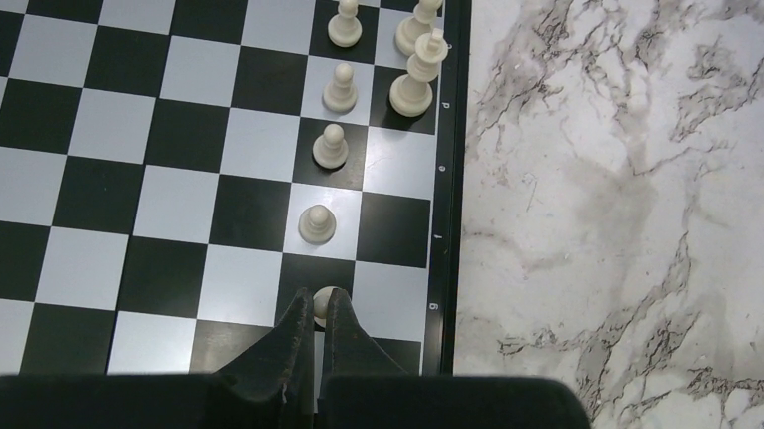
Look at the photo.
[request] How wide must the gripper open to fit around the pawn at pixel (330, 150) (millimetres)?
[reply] 15 millimetres
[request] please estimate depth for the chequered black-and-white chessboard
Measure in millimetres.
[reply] 189 millimetres
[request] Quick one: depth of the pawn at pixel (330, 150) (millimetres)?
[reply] 183 millimetres
